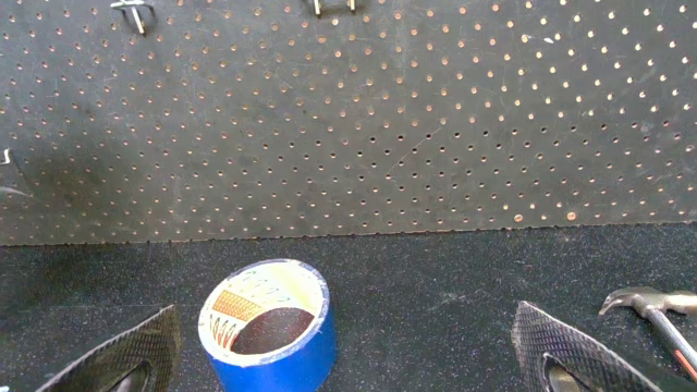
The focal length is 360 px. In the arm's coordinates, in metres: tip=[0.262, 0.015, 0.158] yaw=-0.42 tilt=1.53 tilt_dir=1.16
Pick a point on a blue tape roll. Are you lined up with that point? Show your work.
Blue tape roll: at (268, 325)
Where the gripper would land if lowered straight down: below the image
Error right in the image ≈ -0.080 m
Error up in the image ≈ 0.124 m
Image right, in the arm's axes = (cos(yaw), sin(yaw)) = (cos(-0.42), sin(-0.42)) = (0.913, -0.408)
Image up, in the arm's axes = (-sin(yaw), cos(yaw)) = (0.408, 0.913)
Move = error right * image right + error up * image up = -0.080 * (0.913, -0.408) + 0.124 * (0.408, 0.913) = (-0.022, 0.146) m
Target = tip + move = (0.262, 0.015) + (-0.022, 0.146) = (0.240, 0.161) m
Length of the move = sqrt((-0.022)^2 + 0.146^2) = 0.148 m
Lined up (within 0.02 m)? 0.148 >= 0.02, so no
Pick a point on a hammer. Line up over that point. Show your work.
Hammer: at (648, 305)
Where the gripper would land if lowered straight down: below the image
Error right in the image ≈ 0.208 m
Error up in the image ≈ 0.119 m
Image right, in the arm's axes = (cos(yaw), sin(yaw)) = (cos(-0.42), sin(-0.42)) = (0.913, -0.408)
Image up, in the arm's axes = (-sin(yaw), cos(yaw)) = (0.408, 0.913)
Move = error right * image right + error up * image up = 0.208 * (0.913, -0.408) + 0.119 * (0.408, 0.913) = (0.238, 0.024) m
Target = tip + move = (0.262, 0.015) + (0.238, 0.024) = (0.500, 0.039) m
Length of the move = sqrt(0.238^2 + 0.024^2) = 0.239 m
Lined up before the move (within 0.02 m)? 0.239 >= 0.02, so no
